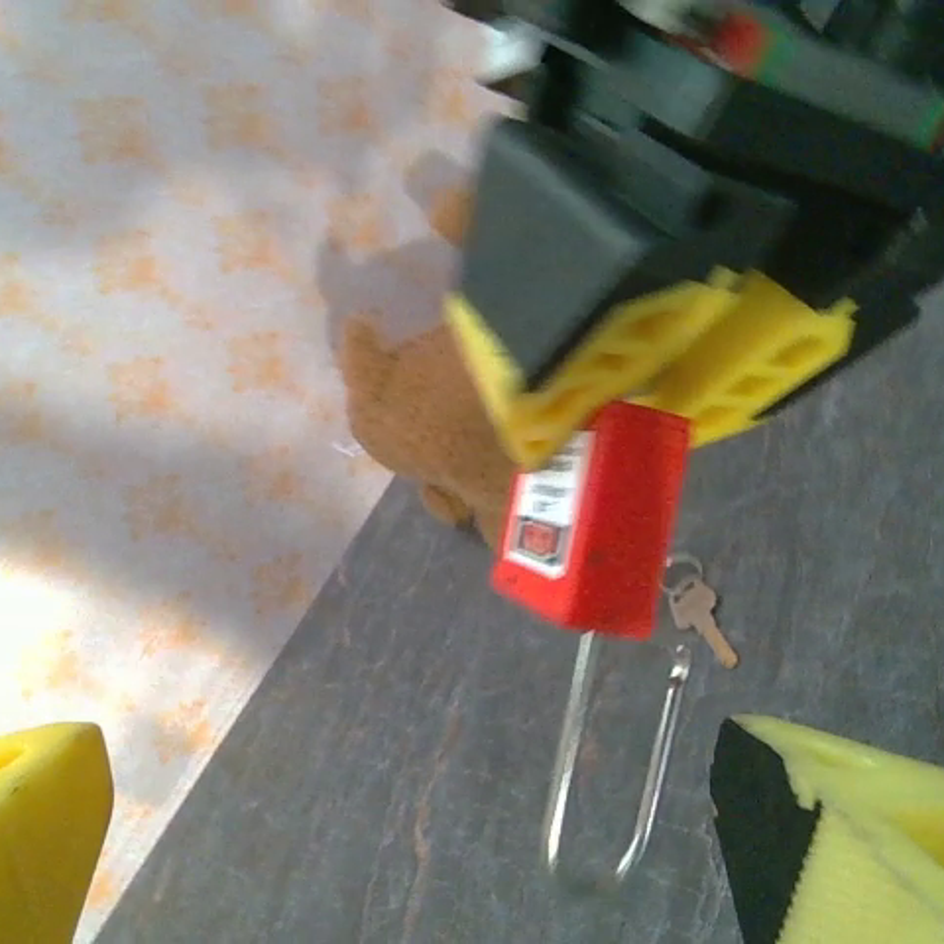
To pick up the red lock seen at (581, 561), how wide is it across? Maybe 36 mm.
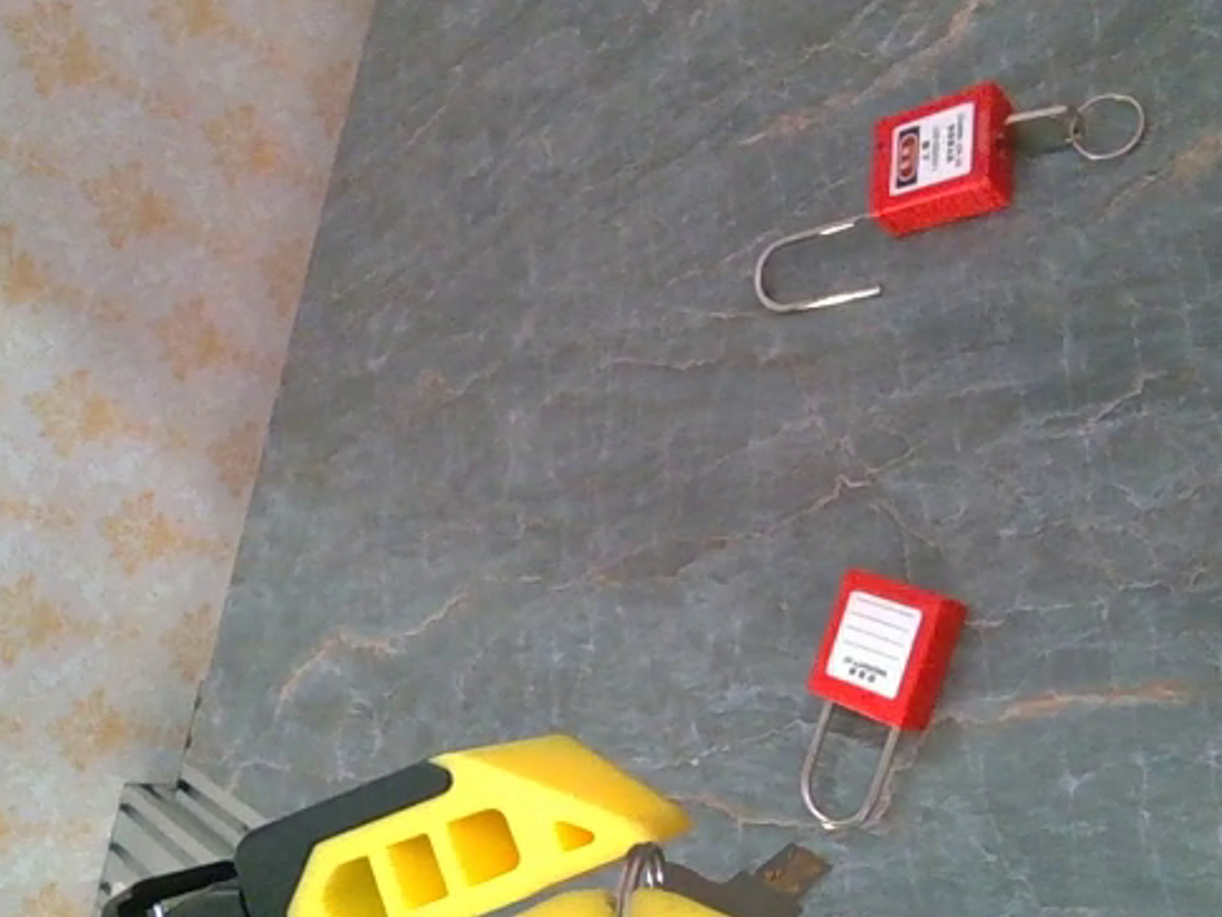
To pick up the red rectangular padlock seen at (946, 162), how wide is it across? Maybe 46 mm.
